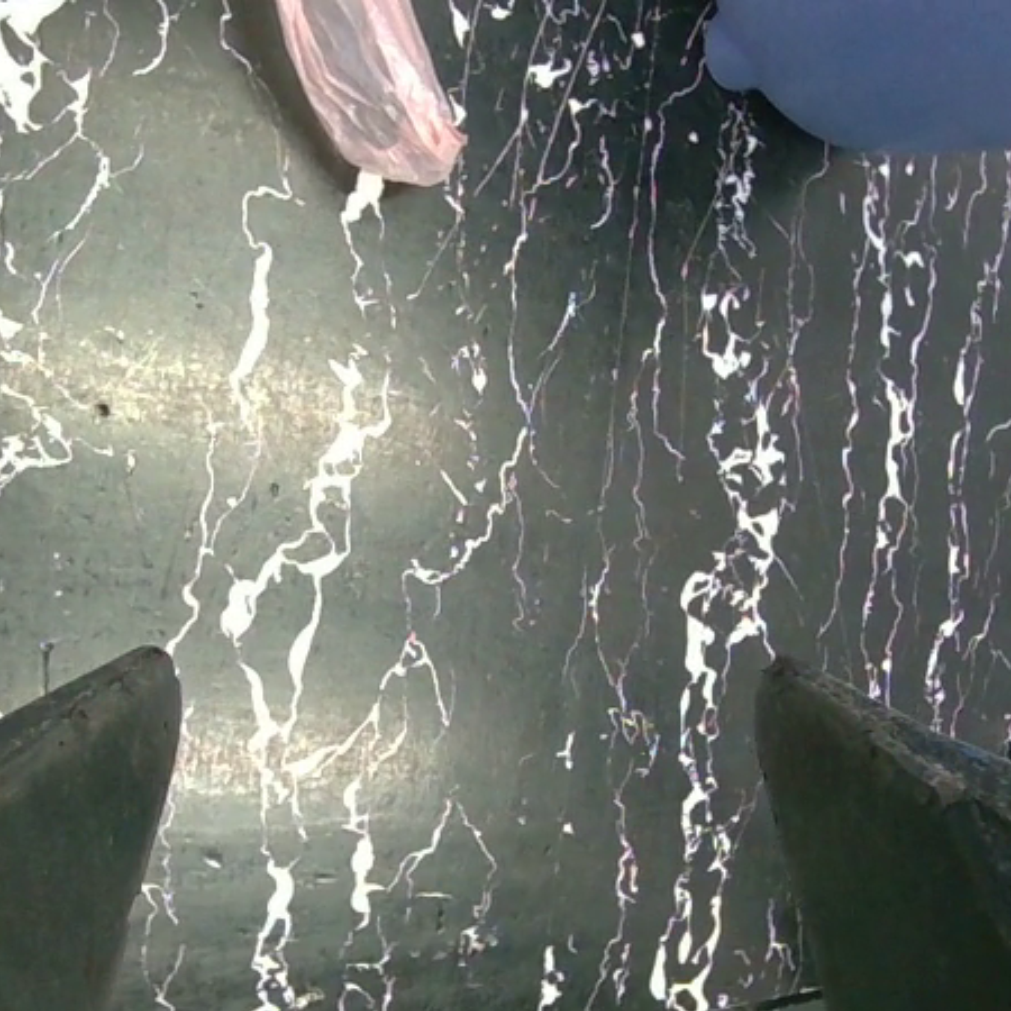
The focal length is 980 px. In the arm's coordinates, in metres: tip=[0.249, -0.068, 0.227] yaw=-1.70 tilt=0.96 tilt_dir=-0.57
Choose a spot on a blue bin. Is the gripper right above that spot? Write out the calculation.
Blue bin: at (928, 77)
Spot straight below the gripper: (145, 576)
Offset right in the image ≈ 0.271 m
Offset up in the image ≈ 0.193 m
Image right, in the arm's axes = (cos(yaw), sin(yaw)) = (cos(-1.70), sin(-1.70)) = (-0.129, -0.992)
Image up, in the arm's axes = (-sin(yaw), cos(yaw)) = (0.992, -0.129)
Move = offset right × image right + offset up × image up = 0.271 × (-0.129, -0.992) + 0.193 × (0.992, -0.129) = (0.156, -0.294) m
Goal = tip + move = (0.249, -0.068) + (0.156, -0.294) = (0.405, -0.362) m
Length of the move = √(0.156² + (-0.294)²) = 0.333 m
Lined up (within 0.02 m)? 0.333 ≥ 0.02, so no
